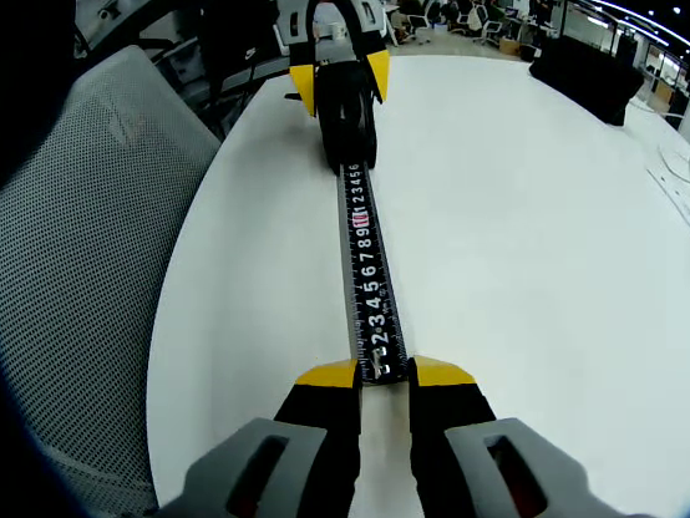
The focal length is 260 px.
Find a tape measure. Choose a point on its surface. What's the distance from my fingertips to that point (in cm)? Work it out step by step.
Where the fingertips would meet: pixel (385, 357), depth ~ 12.5 cm
Tape measure: pixel (371, 298), depth ~ 13.5 cm
Ahead = object depth - fingertip depth = 13.5 - 12.5 = 1.0 cm
Right of the fingertips ~ -0.7 cm
Down from the fingertips ~ -2.9 cm
Straight-line distance = sqrt(ahead**2 + right**2 + down**2) = sqrt(1.0**2 + (-0.7)**2 + (-2.9)**2) = 3.1 cm
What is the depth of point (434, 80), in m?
0.369
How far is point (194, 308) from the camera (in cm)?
14.9
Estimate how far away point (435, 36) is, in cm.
357.5
